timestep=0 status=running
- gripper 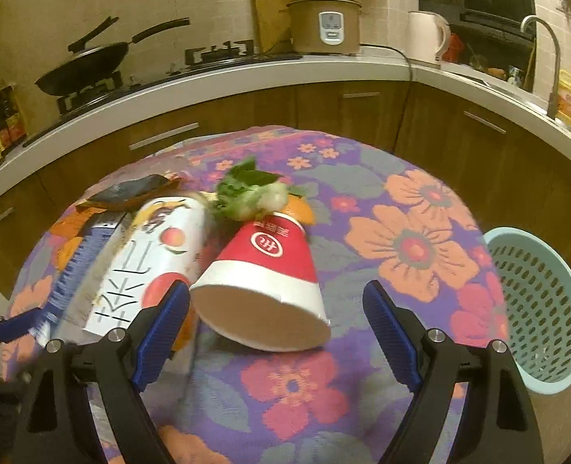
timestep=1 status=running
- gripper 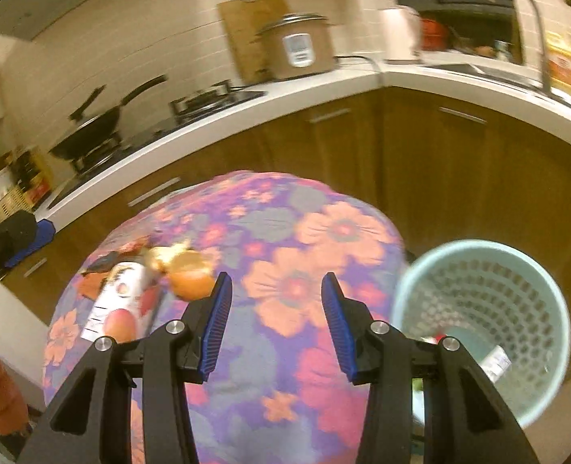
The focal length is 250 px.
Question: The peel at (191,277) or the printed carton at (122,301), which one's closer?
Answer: The printed carton.

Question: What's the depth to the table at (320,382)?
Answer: About 17.5 cm.

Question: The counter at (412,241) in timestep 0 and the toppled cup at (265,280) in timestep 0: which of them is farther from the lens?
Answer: The counter.

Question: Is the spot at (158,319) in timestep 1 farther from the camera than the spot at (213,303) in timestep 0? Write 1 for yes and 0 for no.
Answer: 1

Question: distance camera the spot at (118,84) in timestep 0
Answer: About 51.5 cm.

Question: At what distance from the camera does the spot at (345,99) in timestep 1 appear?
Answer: About 62.0 cm.

